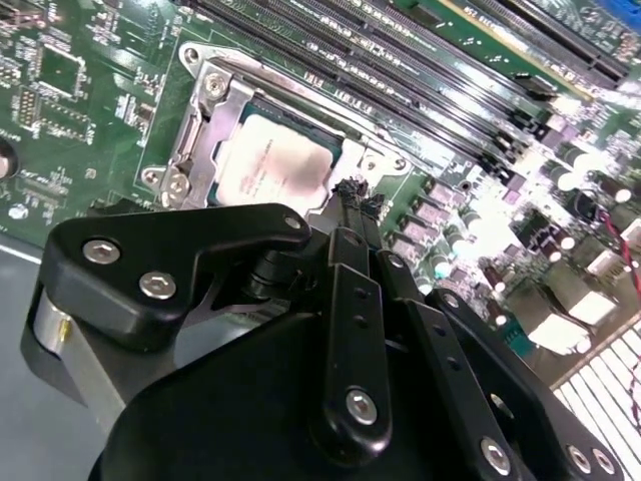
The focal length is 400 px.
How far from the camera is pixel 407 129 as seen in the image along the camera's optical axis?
163mm

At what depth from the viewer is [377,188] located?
0.177 meters

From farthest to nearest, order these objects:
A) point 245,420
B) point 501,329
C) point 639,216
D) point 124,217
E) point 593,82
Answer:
point 501,329, point 639,216, point 593,82, point 124,217, point 245,420

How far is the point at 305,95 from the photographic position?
15.7 cm

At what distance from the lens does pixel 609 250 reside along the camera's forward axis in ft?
0.575

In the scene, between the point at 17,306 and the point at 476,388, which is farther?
the point at 17,306

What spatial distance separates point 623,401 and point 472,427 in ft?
0.460

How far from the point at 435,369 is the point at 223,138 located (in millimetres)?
122

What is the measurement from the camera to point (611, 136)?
16.5 cm

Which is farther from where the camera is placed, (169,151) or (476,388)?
(169,151)

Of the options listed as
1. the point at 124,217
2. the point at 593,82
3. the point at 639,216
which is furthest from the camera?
the point at 639,216

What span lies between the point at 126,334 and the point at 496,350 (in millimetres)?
88

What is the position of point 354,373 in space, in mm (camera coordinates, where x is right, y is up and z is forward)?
(6, -23, 68)

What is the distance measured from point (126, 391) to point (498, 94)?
0.158 metres

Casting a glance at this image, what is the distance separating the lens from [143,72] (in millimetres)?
155

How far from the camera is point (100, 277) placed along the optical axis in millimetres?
67

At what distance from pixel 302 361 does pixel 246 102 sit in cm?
11.2

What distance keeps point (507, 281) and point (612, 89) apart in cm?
9.4

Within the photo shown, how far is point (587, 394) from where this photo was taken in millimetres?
175

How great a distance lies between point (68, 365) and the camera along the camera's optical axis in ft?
0.240

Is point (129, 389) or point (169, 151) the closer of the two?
point (129, 389)

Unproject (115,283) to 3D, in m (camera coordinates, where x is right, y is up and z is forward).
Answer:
(-0.034, -0.008, 0.067)

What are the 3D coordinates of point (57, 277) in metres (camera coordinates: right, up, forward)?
(-0.045, -0.007, 0.067)
